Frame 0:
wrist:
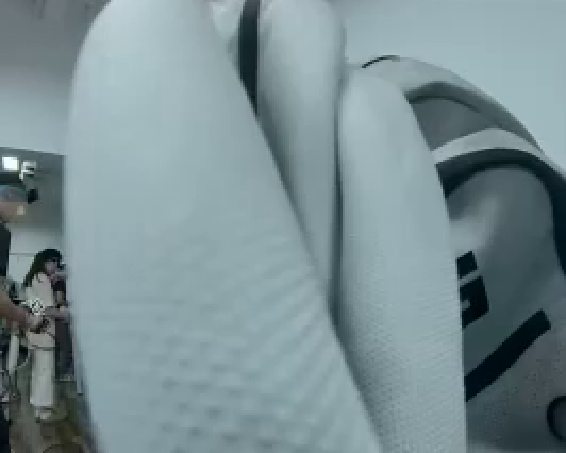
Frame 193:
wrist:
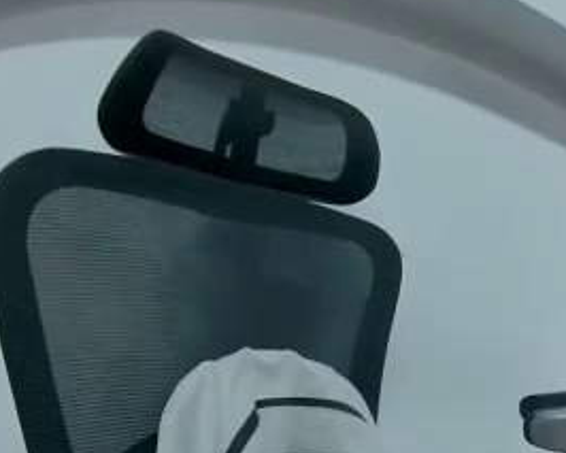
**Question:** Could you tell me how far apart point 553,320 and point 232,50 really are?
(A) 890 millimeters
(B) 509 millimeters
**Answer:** A

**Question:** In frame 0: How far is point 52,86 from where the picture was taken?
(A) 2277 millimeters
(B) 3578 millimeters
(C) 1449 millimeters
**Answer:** A

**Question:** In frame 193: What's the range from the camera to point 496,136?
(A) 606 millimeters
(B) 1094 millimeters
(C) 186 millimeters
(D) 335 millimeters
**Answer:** A

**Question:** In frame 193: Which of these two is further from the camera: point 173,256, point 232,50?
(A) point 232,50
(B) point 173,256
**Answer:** A

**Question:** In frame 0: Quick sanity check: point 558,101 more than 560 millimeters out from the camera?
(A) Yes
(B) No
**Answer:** A

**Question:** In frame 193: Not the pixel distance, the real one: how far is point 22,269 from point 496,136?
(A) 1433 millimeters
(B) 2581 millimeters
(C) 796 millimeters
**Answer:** C

